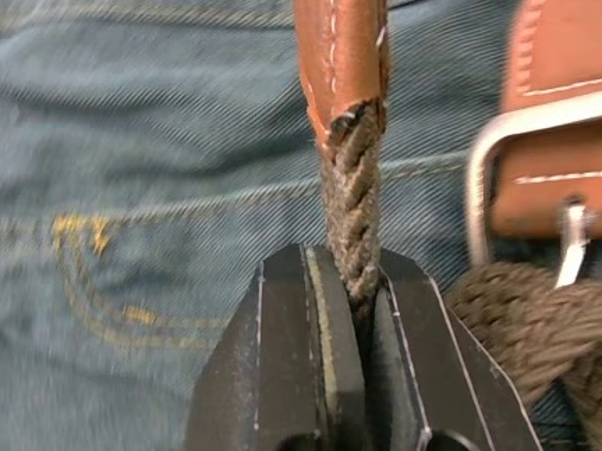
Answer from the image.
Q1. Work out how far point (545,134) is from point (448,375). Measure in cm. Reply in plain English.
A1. Measured in 3D, the distance from point (545,134) to point (448,375) is 6.6 cm.

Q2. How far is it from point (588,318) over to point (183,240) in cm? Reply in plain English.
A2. Measured point to point, point (588,318) and point (183,240) are 9.0 cm apart.

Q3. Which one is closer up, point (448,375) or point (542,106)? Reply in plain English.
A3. Looking at point (448,375) and point (542,106), the camera sits closer to point (448,375).

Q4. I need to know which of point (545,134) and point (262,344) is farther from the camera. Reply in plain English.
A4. Checking point (545,134) against point (262,344), the farther from the camera turns out to be point (545,134).

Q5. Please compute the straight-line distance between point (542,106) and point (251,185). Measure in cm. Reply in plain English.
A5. A string stretched from point (542,106) to point (251,185) would measure 6.7 cm.

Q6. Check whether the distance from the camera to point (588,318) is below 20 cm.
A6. yep

